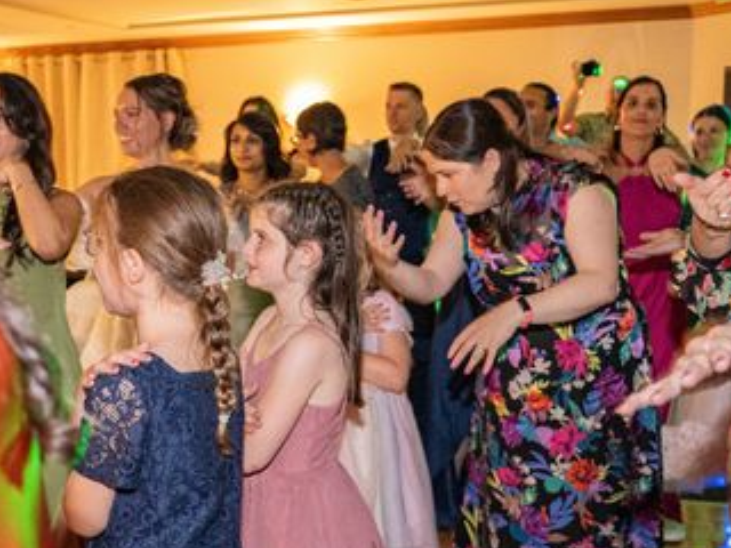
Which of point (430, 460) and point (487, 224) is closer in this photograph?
point (487, 224)

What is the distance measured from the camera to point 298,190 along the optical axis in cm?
231

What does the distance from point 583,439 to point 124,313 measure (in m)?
1.39

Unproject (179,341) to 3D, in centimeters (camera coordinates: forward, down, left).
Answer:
(179, 11, 30)

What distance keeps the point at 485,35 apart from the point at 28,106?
7.93 metres

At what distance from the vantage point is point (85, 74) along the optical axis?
1162cm

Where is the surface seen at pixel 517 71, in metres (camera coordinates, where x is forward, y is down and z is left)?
(10.56, -1.86, -1.39)

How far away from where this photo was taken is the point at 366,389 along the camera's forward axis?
10.1 ft

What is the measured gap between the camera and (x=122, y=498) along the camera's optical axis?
170cm

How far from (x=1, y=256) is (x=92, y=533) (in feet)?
4.86

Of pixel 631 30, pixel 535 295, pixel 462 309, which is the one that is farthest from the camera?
pixel 631 30

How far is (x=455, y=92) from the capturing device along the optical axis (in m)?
10.6

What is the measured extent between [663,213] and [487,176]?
2317 mm

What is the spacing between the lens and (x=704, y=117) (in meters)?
5.91

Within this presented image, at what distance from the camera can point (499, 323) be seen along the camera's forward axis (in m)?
2.76

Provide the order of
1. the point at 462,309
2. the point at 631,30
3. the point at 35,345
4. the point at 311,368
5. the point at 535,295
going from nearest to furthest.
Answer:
the point at 35,345
the point at 311,368
the point at 535,295
the point at 462,309
the point at 631,30

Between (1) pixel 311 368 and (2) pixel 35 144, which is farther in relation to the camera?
(2) pixel 35 144

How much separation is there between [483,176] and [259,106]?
180 cm

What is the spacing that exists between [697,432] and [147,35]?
25.8ft

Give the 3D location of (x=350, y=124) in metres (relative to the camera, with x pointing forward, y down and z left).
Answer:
(10.89, -1.44, 0.15)

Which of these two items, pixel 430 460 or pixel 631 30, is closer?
pixel 430 460

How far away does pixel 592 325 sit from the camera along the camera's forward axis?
2872 mm

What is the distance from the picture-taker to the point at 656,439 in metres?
2.99
